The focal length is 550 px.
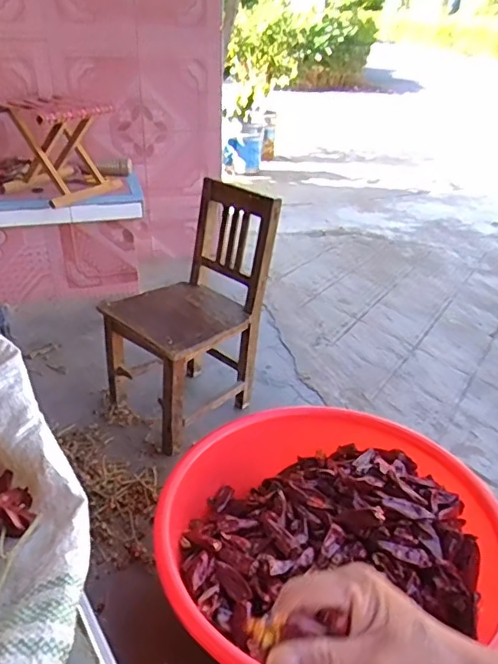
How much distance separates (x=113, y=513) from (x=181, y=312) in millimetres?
467

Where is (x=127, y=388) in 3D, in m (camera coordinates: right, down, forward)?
(-0.328, 0.154, 1.479)

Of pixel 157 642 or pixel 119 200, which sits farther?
pixel 119 200

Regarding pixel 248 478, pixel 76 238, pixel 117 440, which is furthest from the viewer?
pixel 76 238

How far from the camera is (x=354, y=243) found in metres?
2.019

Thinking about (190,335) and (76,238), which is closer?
(190,335)

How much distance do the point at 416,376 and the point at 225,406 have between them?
51.8 centimetres

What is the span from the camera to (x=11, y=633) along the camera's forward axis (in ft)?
1.091

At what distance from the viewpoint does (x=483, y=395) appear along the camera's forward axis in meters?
1.377

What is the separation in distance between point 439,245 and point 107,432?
4.021 ft

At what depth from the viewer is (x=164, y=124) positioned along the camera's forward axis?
1673 mm

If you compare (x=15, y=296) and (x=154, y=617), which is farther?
(x=15, y=296)

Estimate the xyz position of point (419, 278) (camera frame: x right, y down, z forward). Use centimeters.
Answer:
(55.7, -17.6, 179.7)

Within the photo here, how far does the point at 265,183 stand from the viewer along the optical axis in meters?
2.467

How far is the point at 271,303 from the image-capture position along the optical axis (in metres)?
1.759

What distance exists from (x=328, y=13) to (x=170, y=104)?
1074mm

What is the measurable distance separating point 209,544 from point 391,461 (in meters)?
0.381

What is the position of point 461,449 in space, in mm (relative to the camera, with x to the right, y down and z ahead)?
(496, 274, 1277)

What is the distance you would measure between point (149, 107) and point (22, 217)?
1.617 feet

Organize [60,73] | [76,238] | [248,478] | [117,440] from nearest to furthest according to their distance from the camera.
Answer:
1. [248,478]
2. [117,440]
3. [60,73]
4. [76,238]

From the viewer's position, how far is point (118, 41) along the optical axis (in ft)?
4.839

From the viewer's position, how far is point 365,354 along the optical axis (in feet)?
5.138

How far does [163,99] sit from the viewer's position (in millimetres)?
1612
